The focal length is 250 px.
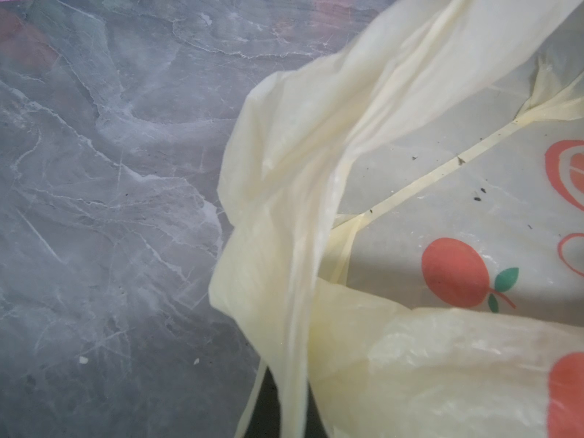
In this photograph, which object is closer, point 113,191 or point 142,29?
point 113,191

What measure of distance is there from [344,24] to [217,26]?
0.144m

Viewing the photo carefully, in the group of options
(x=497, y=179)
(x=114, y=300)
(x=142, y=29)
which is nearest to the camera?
(x=114, y=300)

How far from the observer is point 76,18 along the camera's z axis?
28.9 centimetres

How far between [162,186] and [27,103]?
0.177 meters

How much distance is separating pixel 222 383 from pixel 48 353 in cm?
11.1

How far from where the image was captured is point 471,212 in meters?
0.181

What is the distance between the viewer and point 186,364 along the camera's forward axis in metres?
0.145

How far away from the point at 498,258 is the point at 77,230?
0.300 metres

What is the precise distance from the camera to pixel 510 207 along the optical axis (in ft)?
0.597

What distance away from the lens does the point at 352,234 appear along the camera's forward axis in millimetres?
175

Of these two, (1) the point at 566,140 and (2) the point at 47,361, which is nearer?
(2) the point at 47,361

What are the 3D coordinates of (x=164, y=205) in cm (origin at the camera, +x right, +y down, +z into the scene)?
(-9.8, -1.0, 18.7)

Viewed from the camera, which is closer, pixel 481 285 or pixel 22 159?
pixel 481 285

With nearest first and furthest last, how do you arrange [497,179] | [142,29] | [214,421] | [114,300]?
1. [214,421]
2. [114,300]
3. [497,179]
4. [142,29]

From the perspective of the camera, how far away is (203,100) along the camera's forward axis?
0.232 metres

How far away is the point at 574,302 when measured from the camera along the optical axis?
0.510 ft

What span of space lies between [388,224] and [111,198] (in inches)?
8.37

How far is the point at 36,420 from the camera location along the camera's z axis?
13.4 centimetres

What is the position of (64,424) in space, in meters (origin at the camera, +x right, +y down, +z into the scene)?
(-0.128, 0.108, 0.134)

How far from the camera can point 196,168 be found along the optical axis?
0.659 ft

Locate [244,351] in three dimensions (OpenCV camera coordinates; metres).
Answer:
(-0.029, 0.075, 0.148)

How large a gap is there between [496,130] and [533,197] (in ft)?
0.199
